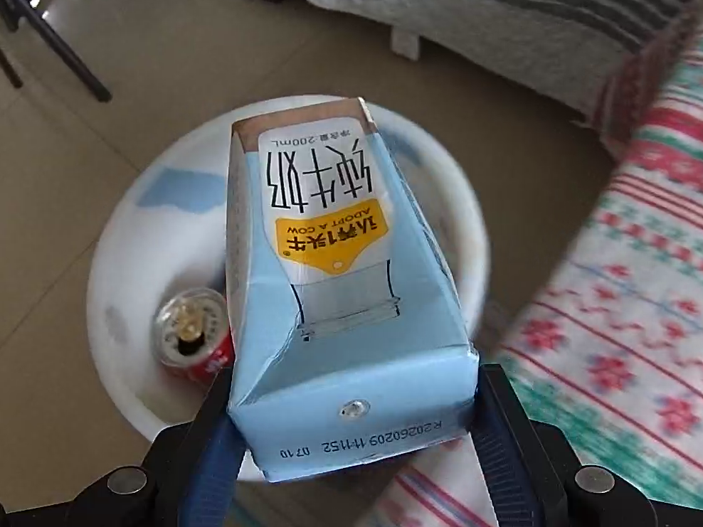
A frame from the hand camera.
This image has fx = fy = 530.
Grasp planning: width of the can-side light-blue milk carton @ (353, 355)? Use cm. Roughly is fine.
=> 4
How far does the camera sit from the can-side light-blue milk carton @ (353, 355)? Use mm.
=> 84
